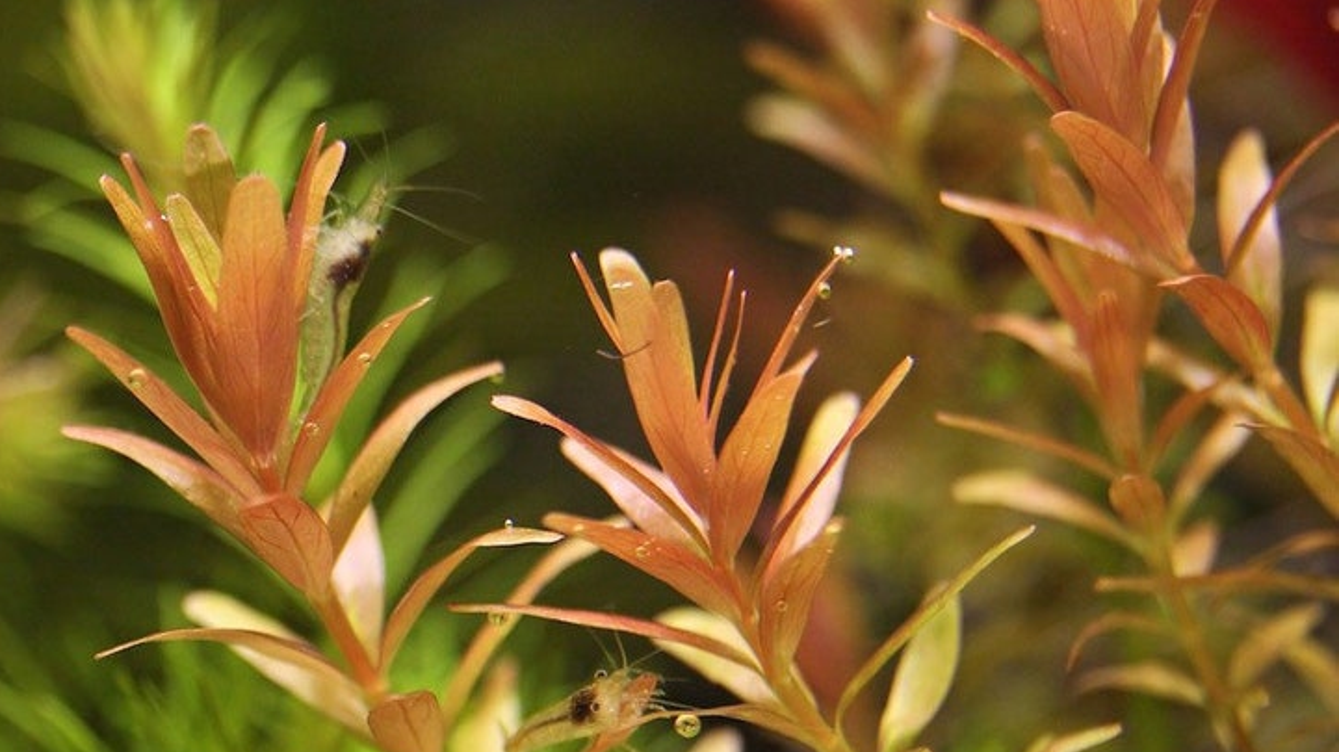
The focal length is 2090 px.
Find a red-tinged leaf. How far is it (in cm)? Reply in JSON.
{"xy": [257, 320], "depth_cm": 11.0}
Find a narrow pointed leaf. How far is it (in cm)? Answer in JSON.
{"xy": [279, 667], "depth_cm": 13.0}
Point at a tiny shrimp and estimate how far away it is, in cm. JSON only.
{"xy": [600, 712], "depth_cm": 11.9}
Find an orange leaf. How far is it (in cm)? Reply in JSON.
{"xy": [1126, 184], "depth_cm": 11.3}
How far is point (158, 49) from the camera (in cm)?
16.4
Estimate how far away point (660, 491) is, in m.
0.109
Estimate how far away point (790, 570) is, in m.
0.111
